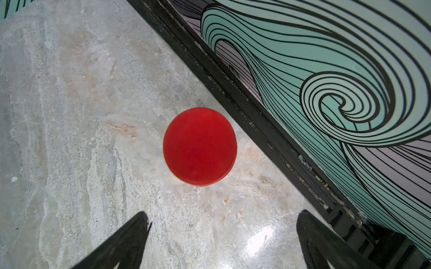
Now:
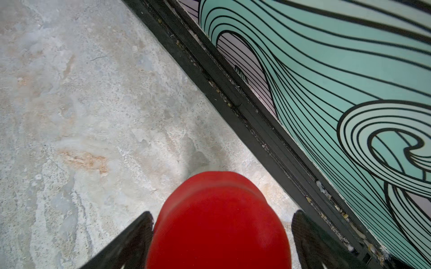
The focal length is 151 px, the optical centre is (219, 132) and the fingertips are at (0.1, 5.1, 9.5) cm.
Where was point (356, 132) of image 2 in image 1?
[311, 102]
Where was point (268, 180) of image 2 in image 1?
[251, 145]
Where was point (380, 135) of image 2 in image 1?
[323, 101]
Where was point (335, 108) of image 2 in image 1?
[294, 86]
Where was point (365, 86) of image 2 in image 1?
[305, 66]
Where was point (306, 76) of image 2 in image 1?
[273, 65]
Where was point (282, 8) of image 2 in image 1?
[250, 20]
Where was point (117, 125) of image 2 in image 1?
[143, 105]
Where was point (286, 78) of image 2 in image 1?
[262, 68]
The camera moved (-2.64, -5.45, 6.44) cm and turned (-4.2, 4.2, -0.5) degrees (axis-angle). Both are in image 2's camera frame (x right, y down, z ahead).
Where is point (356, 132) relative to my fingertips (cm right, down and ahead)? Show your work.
Match in image 1: (311, 102)
Lens distortion: small
Corrected for the turn = (311, 102) rotated by (4.2, -4.2, 0.5) degrees = (298, 93)
Parallax in x = 298 - 356 = -58 px
Pixels from centre = 298 - 219 = 79 px
Depth = (focal length * move right - pixels from centre * move ahead) / parallax = (151 * (-2.64) - 79 * 6.44) / (-58) = (-398.64 - 508.76) / (-58) = -907.4 / (-58) = 15.6 cm
Right of the camera = (x - centre x) * depth / focal length = (356 - 219) * 15.6 / 151 = 14.2 cm
Down from the camera = (y - centre y) * depth / focal length = (132 - 132) * 15.6 / 151 = 0.0 cm
Offset = (right, down, depth) - fingertips = (14.2, 0.0, 15.6) - (0.1, 5.1, 9.5) = (14.1, -5.1, 6.1) cm
If I closed now, would that point be between the fingertips? no
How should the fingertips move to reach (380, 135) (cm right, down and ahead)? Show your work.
Match in image 1: (323, 101)
Lens distortion: small
Corrected for the turn = (323, 101) rotated by (4.2, -4.2, 0.5) degrees = (309, 92)
Parallax in x = 309 - 380 = -71 px
Pixels from centre = 309 - 219 = 90 px
Depth = (focal length * move right - pixels from centre * move ahead) / parallax = (151 * (-2.64) - 90 * 6.44) / (-71) = (-398.64 - 579.6) / (-71) = -978.24 / (-71) = 13.8 cm
Right of the camera = (x - centre x) * depth / focal length = (380 - 219) * 13.8 / 151 = 14.7 cm
Down from the camera = (y - centre y) * depth / focal length = (135 - 132) * 13.8 / 151 = 0.3 cm
Offset = (right, down, depth) - fingertips = (14.7, 0.3, 13.8) - (0.1, 5.1, 9.5) = (14.6, -4.8, 4.3) cm
If I closed now, would that point be between the fingertips? no
